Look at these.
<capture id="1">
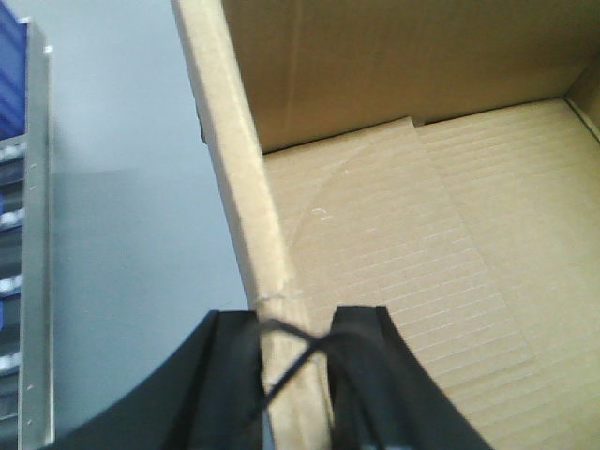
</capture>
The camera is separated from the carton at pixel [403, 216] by 34.5 centimeters.
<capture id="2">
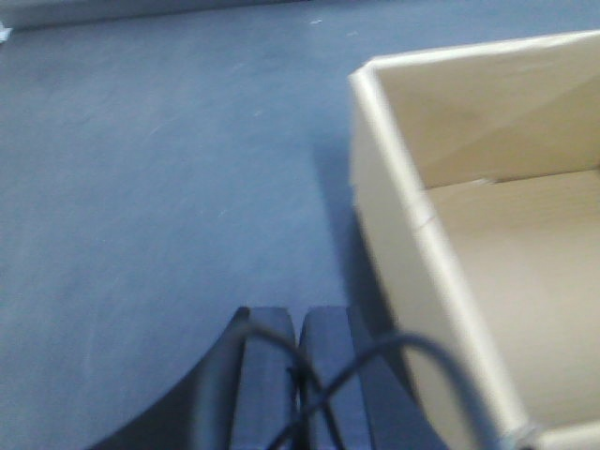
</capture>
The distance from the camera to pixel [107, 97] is 74.1 centimeters.
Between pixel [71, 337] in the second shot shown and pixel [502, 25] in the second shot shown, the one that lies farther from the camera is pixel [502, 25] in the second shot shown.
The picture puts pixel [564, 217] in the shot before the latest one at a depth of 32.9 centimeters.
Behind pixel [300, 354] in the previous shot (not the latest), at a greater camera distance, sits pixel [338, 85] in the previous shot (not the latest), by 19.5 centimeters.
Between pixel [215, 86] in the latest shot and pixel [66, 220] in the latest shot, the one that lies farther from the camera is pixel [215, 86] in the latest shot.
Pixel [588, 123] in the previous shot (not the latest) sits 37.0 centimeters from the camera.
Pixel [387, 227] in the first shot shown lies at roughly 33.9 centimeters from the camera.
